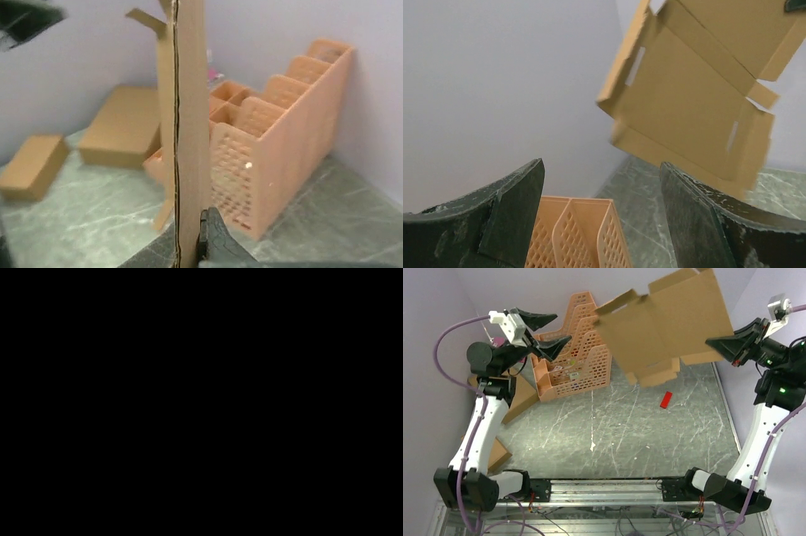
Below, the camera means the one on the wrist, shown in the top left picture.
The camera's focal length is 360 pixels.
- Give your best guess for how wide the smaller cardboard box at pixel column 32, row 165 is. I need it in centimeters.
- 11.5 centimeters.
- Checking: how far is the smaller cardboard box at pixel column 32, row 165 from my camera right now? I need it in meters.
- 0.851 meters.
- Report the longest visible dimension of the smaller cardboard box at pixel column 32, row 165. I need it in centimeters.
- 19.6 centimeters.
